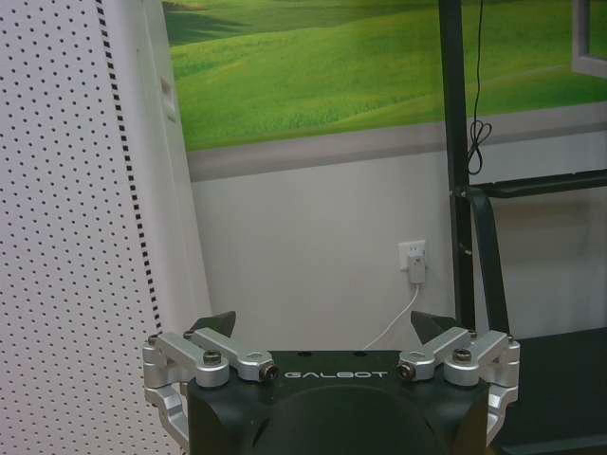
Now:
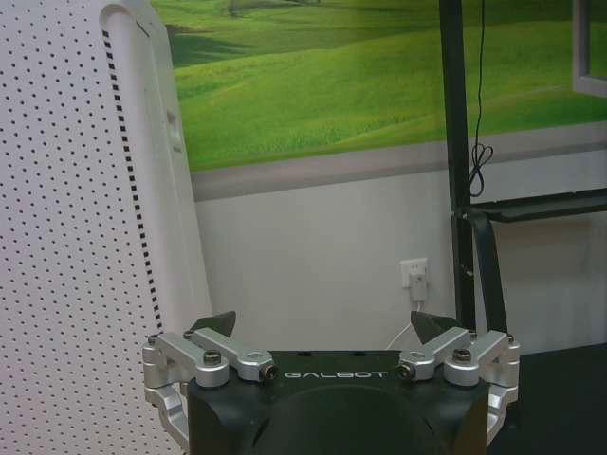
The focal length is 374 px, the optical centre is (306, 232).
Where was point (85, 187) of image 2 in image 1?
[77, 146]
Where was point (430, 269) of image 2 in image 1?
[428, 252]
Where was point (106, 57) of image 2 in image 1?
[97, 12]
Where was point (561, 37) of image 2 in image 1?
[561, 16]
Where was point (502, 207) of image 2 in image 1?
[500, 185]
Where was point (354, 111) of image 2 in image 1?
[351, 90]
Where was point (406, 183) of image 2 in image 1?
[404, 164]
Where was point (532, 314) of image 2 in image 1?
[531, 297]
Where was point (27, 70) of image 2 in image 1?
[16, 24]
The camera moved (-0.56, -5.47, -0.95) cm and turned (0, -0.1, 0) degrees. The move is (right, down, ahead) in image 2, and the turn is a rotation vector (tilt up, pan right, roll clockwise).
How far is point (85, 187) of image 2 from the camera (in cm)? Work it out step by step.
Match in image 1: (77, 146)
Lens distortion: small
With the camera's turn undone = (77, 146) rotated by (0, 0.1, 0) degrees = (78, 146)
Parallax in y = 146 − 187 = -41 px
Pixels from centre = 146 − 232 = -86 px
Depth = (focal length × move down − pixels from centre × move ahead) ÷ parallax = (374 × (-5.47) − (-86) × (-0.95)) ÷ (-41) = (-2045.78 − 81.7) ÷ (-41) = -2127.48 ÷ (-41) = 51.9 cm
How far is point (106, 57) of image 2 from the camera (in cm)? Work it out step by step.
Match in image 1: (97, 12)
Lens distortion: small
With the camera's turn undone = (97, 12) rotated by (0, 0.1, 0) degrees = (98, 12)
Parallax in y = 12 − 57 = -45 px
Pixels from centre = 12 − 232 = -220 px
Depth = (focal length × move down − pixels from centre × move ahead) ÷ parallax = (374 × (-5.47) − (-220) × (-0.95)) ÷ (-45) = (-2045.78 − 209) ÷ (-45) = -2254.78 ÷ (-45) = 50.1 cm
